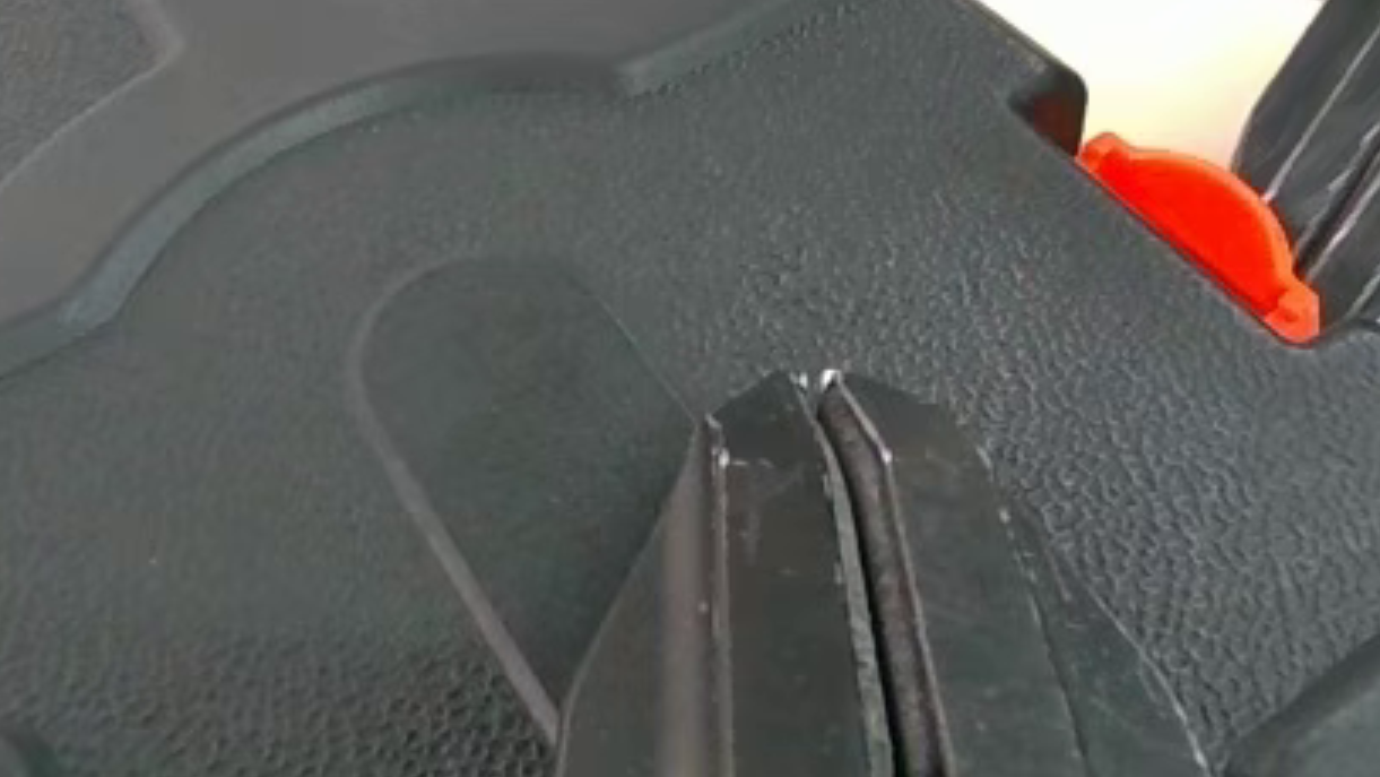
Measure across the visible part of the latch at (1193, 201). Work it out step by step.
Actual size ~ 2.5 cm
Edges: (1113, 134), (1318, 306)
Size in the image = sqrt((1318 - 1113)**2 + (306 - 134)**2) = 268 px
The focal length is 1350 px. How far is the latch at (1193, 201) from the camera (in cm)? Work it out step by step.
Distance from the camera = focal length * actual size / size in the image = 1350 * 2.5 / 268 = 12.6 cm
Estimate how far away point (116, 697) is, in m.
0.098
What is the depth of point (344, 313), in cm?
12.1
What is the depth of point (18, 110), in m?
0.141
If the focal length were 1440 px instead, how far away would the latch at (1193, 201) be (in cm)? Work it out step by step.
Distance from the camera = focal length * actual size / size in the image = 1440 * 2.5 / 268 = 13.4 cm
